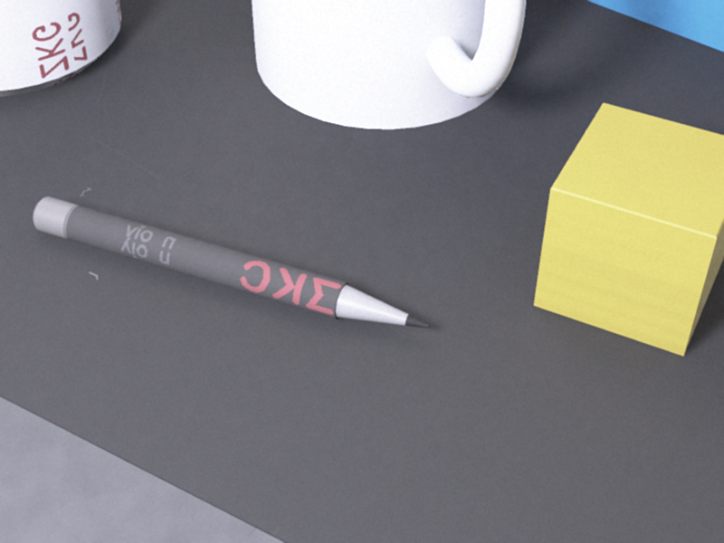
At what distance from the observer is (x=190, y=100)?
13.99 inches

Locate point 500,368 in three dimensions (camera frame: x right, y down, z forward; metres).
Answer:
(0.033, 0.023, 0.274)

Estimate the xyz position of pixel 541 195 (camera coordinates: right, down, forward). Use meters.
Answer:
(0.050, -0.021, 0.321)

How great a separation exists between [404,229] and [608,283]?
0.062 metres

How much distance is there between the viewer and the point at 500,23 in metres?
0.285

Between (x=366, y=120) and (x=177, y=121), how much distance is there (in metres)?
0.057

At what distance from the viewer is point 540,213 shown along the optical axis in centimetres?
31.6

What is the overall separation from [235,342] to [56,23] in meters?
0.126

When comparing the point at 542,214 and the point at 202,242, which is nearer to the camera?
the point at 202,242

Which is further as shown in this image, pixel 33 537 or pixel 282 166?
pixel 33 537

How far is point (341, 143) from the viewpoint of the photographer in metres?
0.339

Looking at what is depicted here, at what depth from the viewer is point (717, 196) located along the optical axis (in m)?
0.261

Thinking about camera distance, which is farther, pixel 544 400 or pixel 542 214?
pixel 542 214

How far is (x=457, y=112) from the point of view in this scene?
0.348 m

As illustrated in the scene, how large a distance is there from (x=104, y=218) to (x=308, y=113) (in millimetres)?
79

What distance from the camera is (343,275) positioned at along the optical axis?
297 mm

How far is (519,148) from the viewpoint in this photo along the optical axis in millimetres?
337
